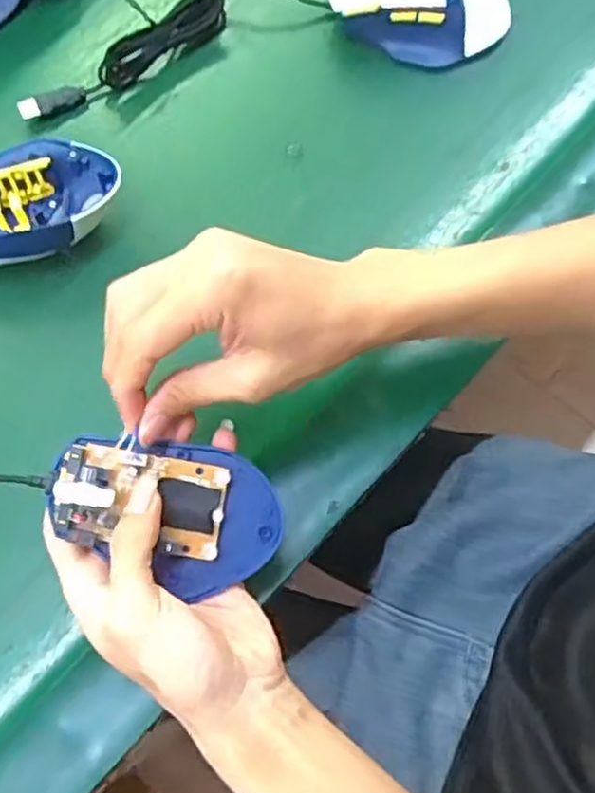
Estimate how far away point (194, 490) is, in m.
0.326
